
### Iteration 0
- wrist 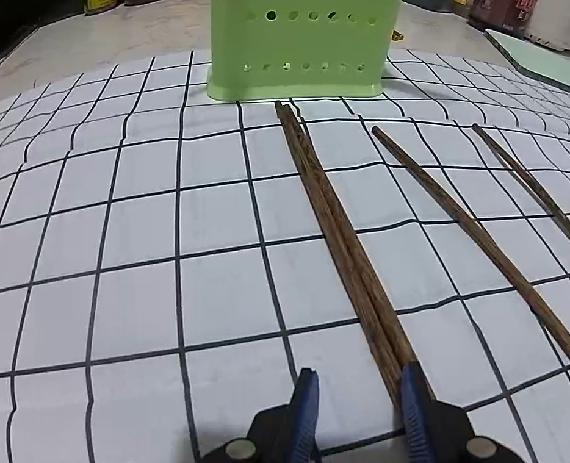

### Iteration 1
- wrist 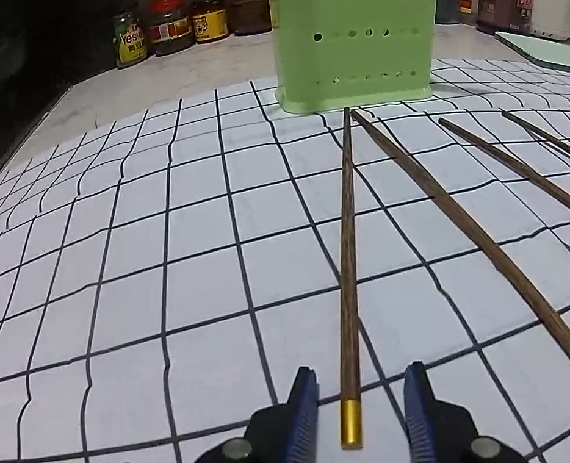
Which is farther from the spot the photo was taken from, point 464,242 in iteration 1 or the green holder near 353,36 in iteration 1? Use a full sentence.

Comparing point 464,242 in iteration 1 with the green holder near 353,36 in iteration 1, the object at greater depth is the green holder near 353,36 in iteration 1.


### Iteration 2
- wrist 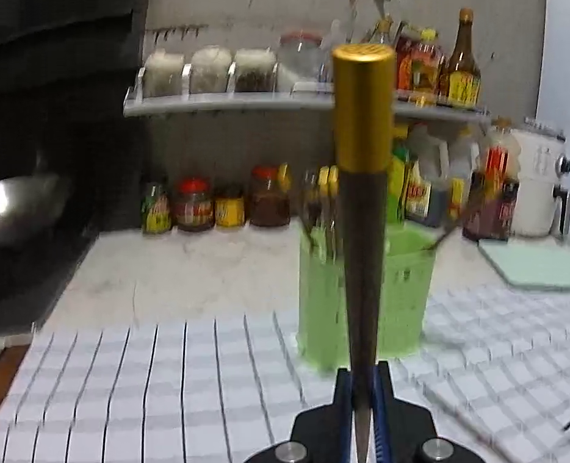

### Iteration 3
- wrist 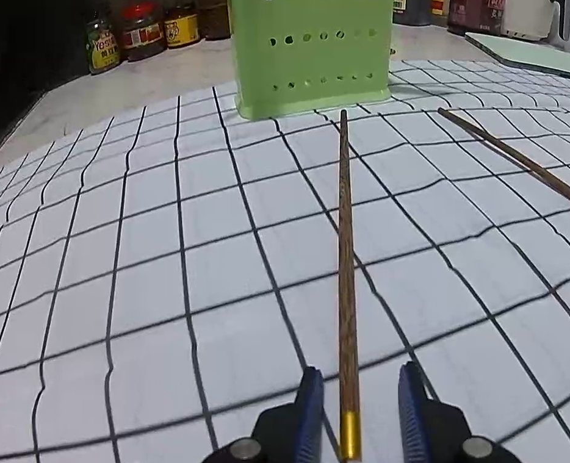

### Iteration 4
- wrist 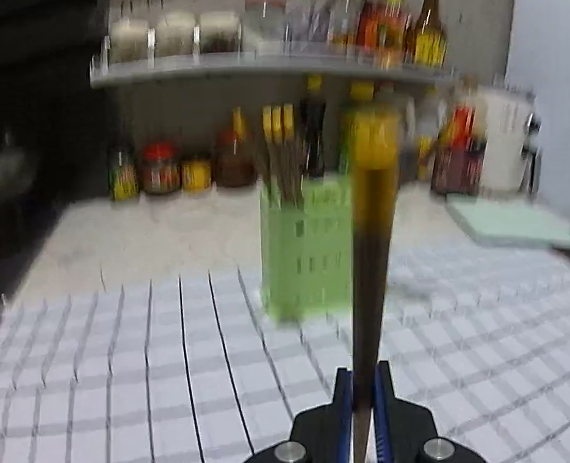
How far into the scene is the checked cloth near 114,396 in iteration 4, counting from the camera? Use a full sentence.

Measured from the camera, the checked cloth near 114,396 in iteration 4 is 11.4 inches away.


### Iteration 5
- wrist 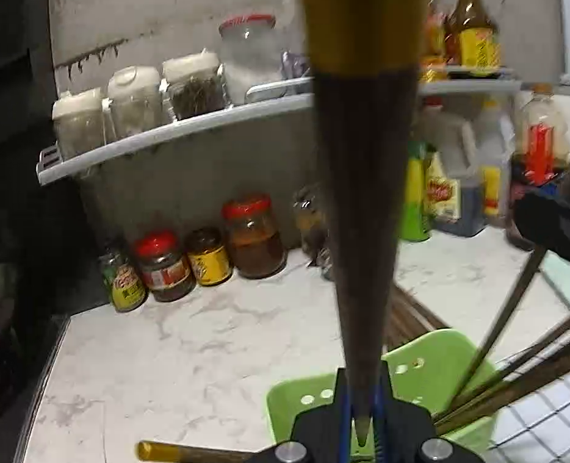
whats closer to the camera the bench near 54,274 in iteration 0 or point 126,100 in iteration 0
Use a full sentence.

Between the bench near 54,274 in iteration 0 and point 126,100 in iteration 0, the lens is nearest to the bench near 54,274 in iteration 0.

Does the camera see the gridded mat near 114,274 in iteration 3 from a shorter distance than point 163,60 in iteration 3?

Yes.

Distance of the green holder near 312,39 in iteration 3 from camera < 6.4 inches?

No.

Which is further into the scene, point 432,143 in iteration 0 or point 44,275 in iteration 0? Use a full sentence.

Of point 432,143 in iteration 0 and point 44,275 in iteration 0, the one farther from the camera is point 432,143 in iteration 0.

